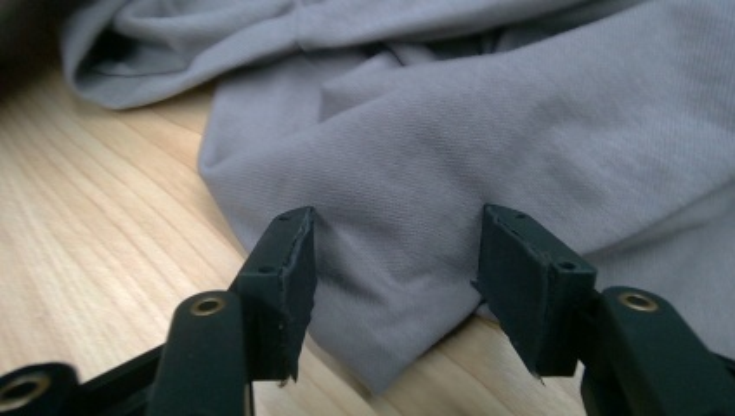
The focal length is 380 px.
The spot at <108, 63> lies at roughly 154 mm from the camera.
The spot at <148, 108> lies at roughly 146 mm from the camera.
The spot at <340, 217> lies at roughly 93 mm from the camera.
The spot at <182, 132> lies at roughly 141 mm from the camera.
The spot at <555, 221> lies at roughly 87 mm from the camera.
